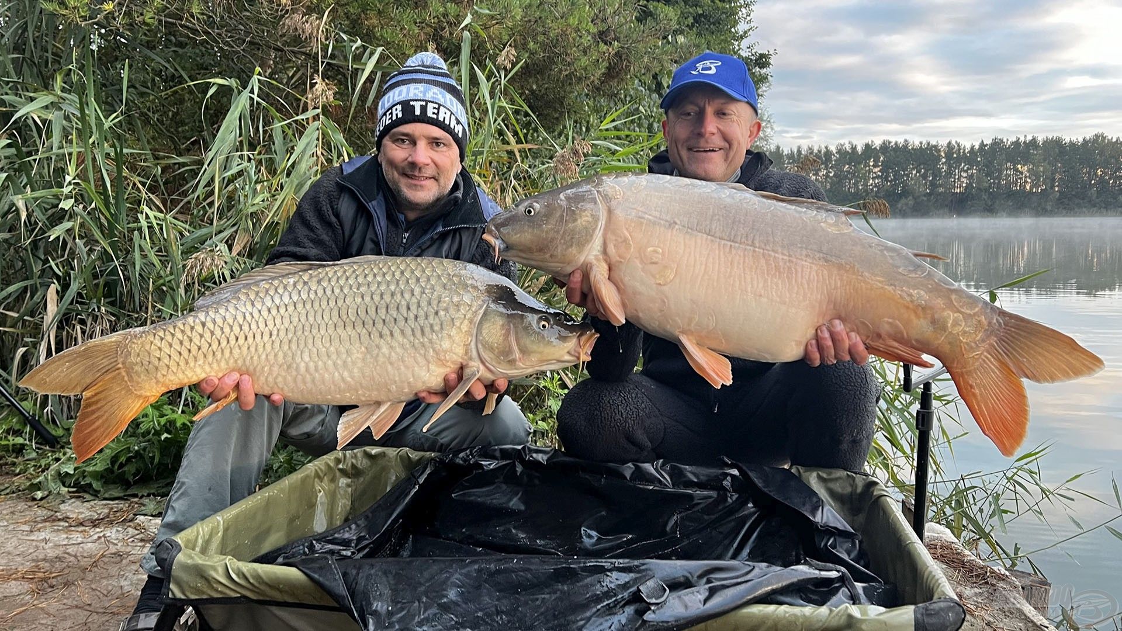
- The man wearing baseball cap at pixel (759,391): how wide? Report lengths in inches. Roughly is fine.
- 21 in
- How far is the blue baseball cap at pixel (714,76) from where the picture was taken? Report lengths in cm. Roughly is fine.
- 212 cm
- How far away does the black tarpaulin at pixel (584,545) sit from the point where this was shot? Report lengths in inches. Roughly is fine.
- 75 in
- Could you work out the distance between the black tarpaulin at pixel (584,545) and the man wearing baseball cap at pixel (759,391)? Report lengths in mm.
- 525 mm
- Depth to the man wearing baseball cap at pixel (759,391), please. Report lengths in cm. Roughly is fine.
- 213 cm
